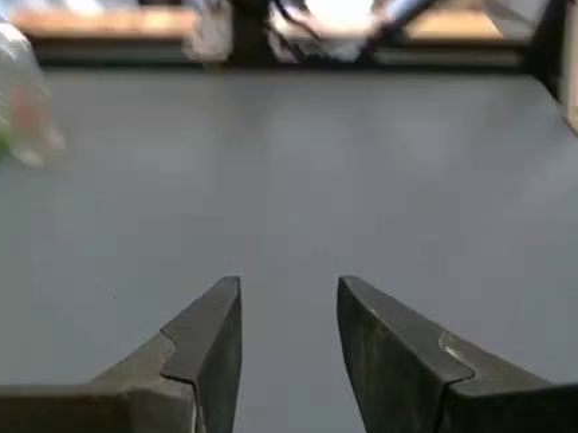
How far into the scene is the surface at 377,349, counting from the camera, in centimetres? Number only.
8.1
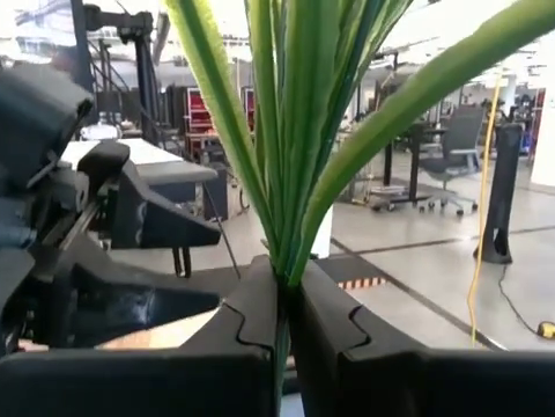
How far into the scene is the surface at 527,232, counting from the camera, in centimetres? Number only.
343.7
